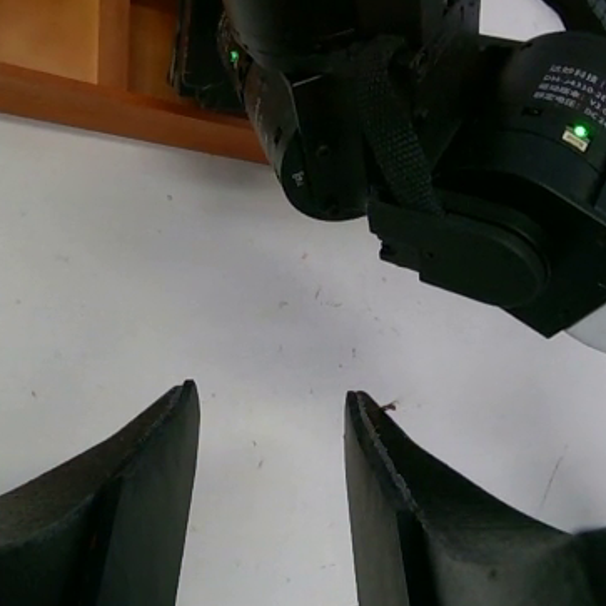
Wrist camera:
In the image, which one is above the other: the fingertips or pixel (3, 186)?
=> pixel (3, 186)
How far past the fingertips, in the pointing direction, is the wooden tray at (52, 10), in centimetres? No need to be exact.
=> 29
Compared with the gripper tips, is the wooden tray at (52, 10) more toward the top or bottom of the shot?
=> top
